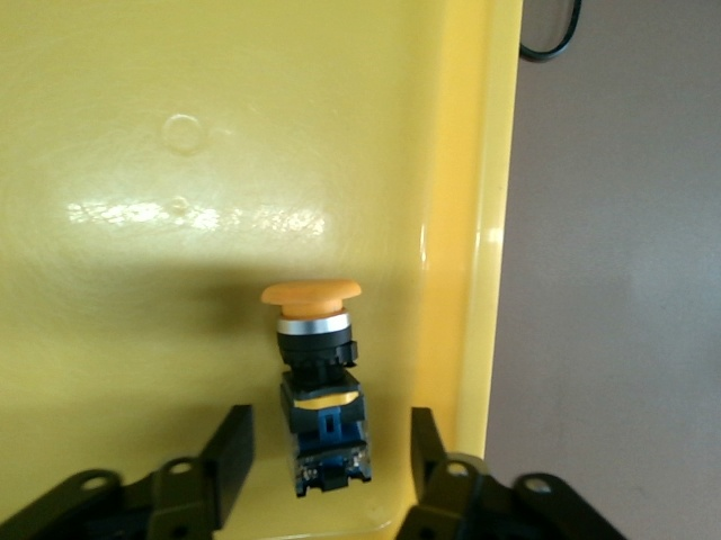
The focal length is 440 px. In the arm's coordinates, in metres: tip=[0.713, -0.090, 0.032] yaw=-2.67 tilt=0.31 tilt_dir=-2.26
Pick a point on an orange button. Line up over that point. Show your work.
Orange button: pixel (318, 381)
Where the gripper would land: (334, 430)
Gap right in the picture ~ -0.007 m
Gap up in the picture ~ 0.018 m
Picture right, in the arm's axes = (cos(yaw), sin(yaw)) = (cos(-2.67), sin(-2.67)) = (-0.891, -0.454)
Picture up, in the arm's axes = (-sin(yaw), cos(yaw)) = (0.454, -0.891)
Move = gap right * picture right + gap up * picture up = -0.007 * (-0.891, -0.454) + 0.018 * (0.454, -0.891) = (0.014, -0.013) m
Target = tip + move = (0.713, -0.090) + (0.014, -0.013) = (0.727, -0.103) m
Length of the move = sqrt(0.014**2 + (-0.013)**2) = 0.019 m
Lined up before the move (within 0.02 m)? 0.019 < 0.02, so yes
